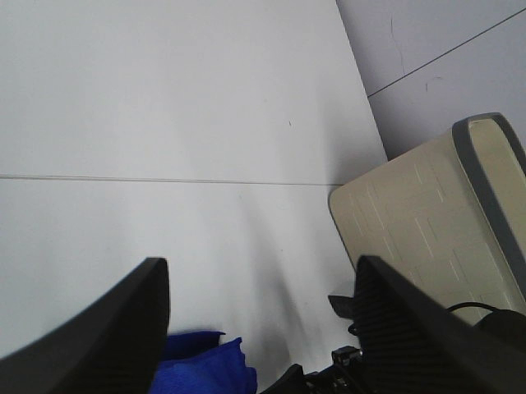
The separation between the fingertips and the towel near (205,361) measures 249 mm.
